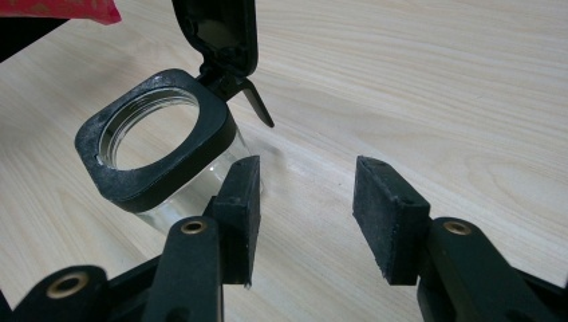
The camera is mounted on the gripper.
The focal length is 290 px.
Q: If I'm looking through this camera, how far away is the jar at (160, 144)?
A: That's 10.2 inches.
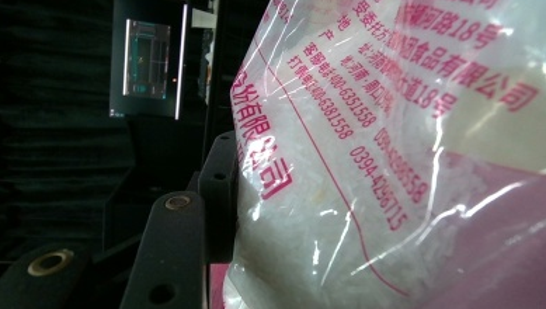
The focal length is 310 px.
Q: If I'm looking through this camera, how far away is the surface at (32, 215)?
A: That's 105.5 inches.
